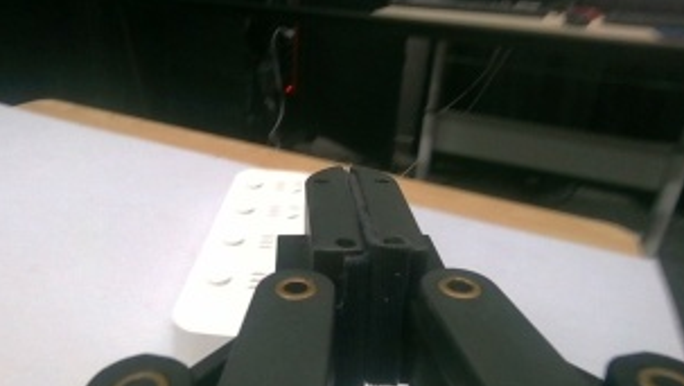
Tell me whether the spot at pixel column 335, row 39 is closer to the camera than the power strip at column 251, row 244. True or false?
false
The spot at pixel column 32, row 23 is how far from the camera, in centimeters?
approx. 135.8 centimeters
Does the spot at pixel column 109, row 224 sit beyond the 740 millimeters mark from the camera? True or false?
false
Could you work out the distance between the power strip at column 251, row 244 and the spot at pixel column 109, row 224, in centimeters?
approx. 14.1 centimeters
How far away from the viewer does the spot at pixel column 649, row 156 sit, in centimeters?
approx. 170.4 centimeters
